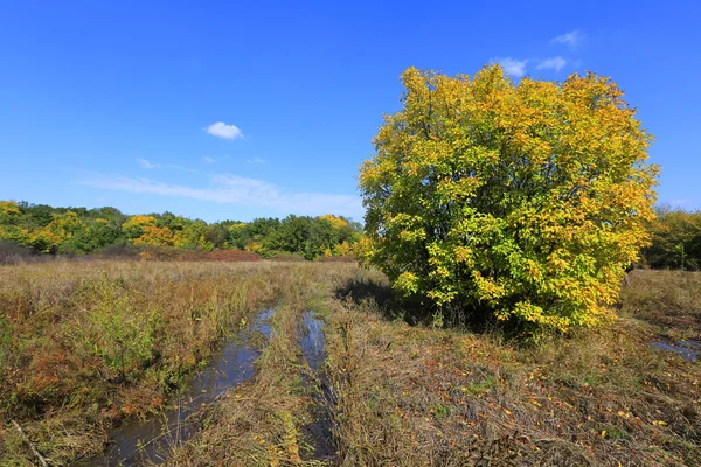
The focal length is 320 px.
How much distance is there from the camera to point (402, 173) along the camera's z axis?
940 centimetres

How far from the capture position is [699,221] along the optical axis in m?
27.6

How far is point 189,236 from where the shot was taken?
56906mm

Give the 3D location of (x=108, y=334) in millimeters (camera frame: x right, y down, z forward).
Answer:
(-4461, 1860, 5828)

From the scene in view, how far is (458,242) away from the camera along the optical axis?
8.12 metres

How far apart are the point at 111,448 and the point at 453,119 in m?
10.2

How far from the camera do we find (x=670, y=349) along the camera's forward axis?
7.98 metres

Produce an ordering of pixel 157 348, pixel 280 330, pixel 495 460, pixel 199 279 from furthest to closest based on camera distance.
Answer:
1. pixel 199 279
2. pixel 280 330
3. pixel 157 348
4. pixel 495 460

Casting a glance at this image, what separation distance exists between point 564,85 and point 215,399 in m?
12.6

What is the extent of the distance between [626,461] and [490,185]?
6.23 metres

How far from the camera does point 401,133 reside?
34.9ft

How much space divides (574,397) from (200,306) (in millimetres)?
10619

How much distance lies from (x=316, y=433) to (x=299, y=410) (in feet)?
1.90

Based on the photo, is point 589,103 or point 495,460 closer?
point 495,460

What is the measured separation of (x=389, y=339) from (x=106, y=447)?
19.7 feet

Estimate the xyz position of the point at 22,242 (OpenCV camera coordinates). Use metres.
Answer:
(-34.57, 0.92, 33.41)

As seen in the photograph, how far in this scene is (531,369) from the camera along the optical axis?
21.3ft

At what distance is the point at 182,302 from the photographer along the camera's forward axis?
34.9ft

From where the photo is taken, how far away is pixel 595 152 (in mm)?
7059

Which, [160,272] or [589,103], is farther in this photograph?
[160,272]

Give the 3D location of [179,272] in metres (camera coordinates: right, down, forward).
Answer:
(-9.51, 2.17, 17.59)

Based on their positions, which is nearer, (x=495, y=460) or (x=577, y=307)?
(x=495, y=460)

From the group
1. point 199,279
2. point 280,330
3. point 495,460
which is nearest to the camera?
point 495,460
